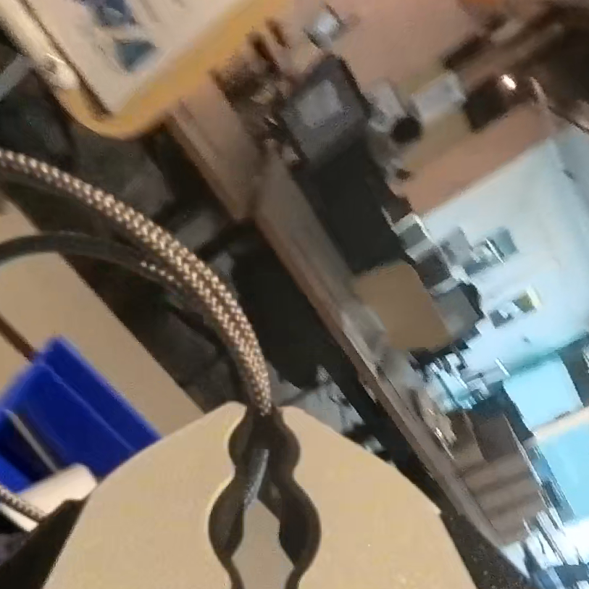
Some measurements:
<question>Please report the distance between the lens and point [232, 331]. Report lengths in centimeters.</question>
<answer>13.0 cm</answer>
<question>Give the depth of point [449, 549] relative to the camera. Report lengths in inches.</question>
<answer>3.1 in</answer>
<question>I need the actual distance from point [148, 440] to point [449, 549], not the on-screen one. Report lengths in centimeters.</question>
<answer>41.4 cm</answer>
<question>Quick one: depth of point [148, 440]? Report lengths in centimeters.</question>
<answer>45.8 cm</answer>
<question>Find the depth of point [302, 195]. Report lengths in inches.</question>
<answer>97.7 in</answer>
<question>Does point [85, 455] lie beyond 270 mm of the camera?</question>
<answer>Yes</answer>
